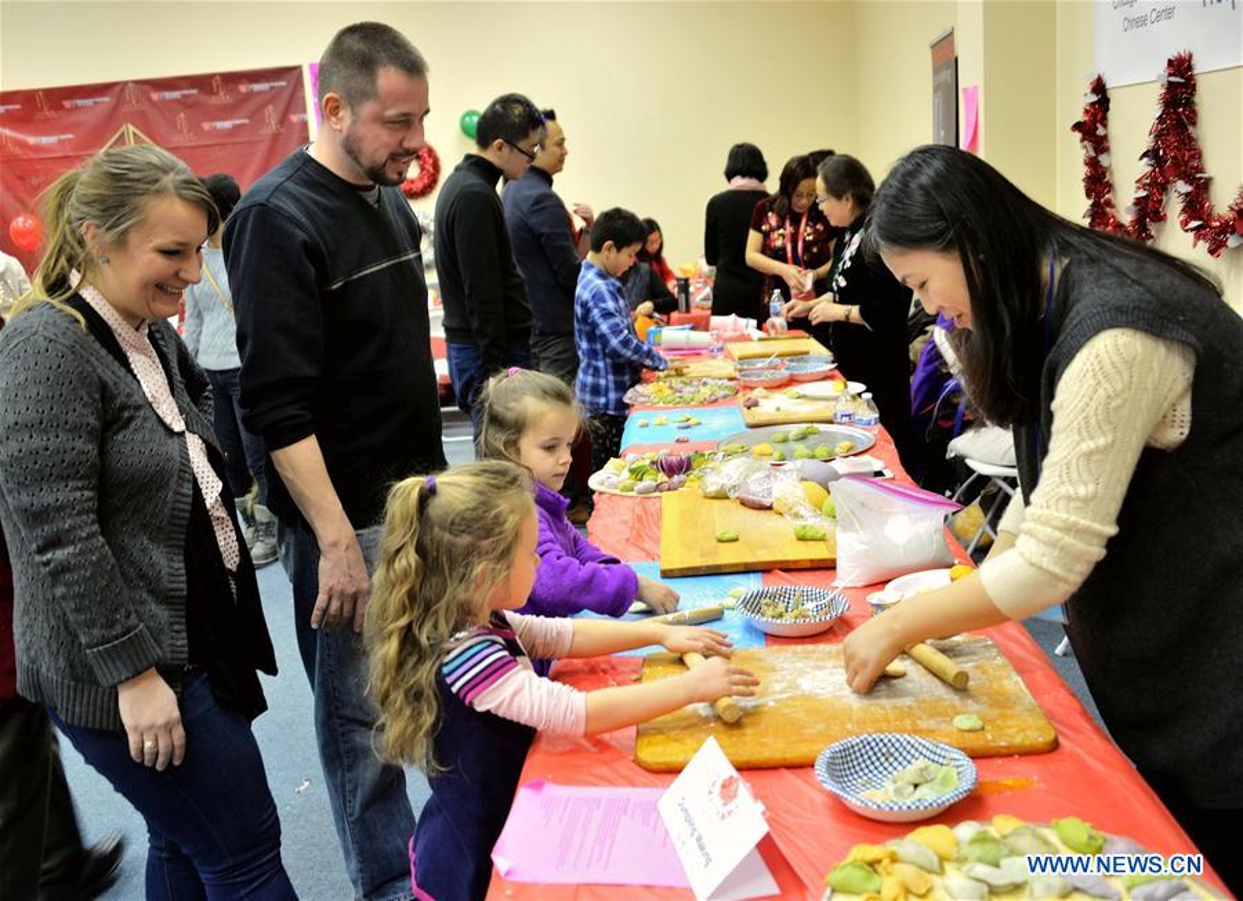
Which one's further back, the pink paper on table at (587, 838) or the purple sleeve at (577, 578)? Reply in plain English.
the purple sleeve

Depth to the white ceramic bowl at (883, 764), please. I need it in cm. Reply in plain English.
That's 184 cm.

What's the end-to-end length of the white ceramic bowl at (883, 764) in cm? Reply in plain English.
Roughly 18 cm.

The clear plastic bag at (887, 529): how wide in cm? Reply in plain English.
Approximately 16 cm.

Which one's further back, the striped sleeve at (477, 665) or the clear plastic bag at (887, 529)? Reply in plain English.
Probably the clear plastic bag.

